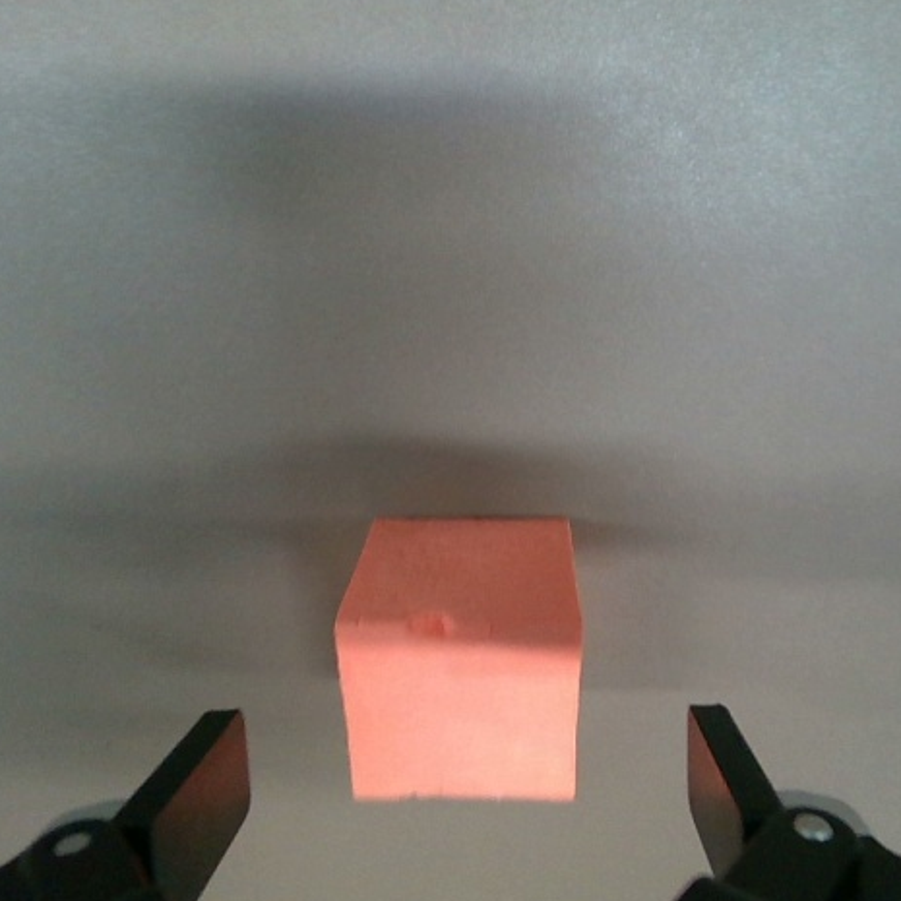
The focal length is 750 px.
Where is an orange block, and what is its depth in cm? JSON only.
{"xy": [460, 619], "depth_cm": 19.7}
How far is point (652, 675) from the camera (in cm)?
26.8
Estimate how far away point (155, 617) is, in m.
0.264
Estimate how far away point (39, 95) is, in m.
0.199
